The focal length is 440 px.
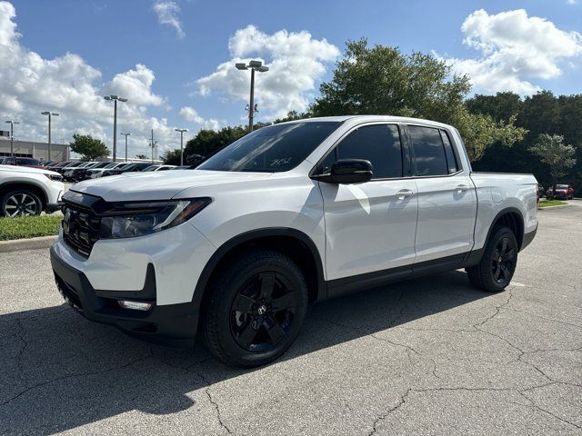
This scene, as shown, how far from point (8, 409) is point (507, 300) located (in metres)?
4.76

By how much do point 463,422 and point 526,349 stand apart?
143cm

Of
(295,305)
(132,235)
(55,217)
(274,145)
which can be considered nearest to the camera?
(132,235)

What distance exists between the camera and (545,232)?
38.4 feet

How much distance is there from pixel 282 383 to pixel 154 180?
1.62 meters

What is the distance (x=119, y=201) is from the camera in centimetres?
273

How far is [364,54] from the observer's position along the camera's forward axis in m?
25.3

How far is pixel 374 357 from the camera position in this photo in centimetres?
336

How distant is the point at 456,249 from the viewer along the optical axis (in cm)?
446

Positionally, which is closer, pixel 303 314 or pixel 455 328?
pixel 303 314

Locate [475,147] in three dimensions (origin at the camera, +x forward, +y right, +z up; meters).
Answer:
(29.58, 12.29, 4.70)

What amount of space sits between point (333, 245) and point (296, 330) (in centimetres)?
69

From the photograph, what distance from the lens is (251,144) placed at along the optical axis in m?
4.14

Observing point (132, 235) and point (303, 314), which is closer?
point (132, 235)

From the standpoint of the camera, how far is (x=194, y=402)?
2678 millimetres

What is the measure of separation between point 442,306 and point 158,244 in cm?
322

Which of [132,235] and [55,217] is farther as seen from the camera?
[55,217]

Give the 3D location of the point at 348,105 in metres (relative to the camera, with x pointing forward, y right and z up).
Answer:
(25.27, 3.29, 6.40)

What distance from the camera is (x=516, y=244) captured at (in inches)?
210

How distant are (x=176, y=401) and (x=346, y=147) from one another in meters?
2.26

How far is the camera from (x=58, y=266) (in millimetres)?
3133

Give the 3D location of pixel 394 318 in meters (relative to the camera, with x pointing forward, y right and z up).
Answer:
(4.25, 0.99, -0.96)

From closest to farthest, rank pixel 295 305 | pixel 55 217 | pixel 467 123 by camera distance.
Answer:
pixel 295 305 → pixel 55 217 → pixel 467 123
